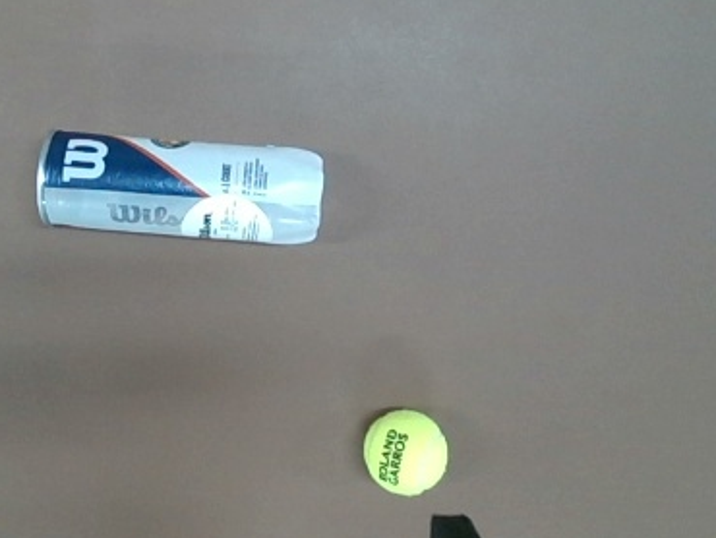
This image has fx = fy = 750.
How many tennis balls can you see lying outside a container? There is one tennis ball.
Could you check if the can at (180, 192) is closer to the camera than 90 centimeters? Yes.
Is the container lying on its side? Yes, it is
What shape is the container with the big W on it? A cylinder
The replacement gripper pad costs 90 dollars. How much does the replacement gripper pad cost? The replacement gripper pad costs 90 dollars.
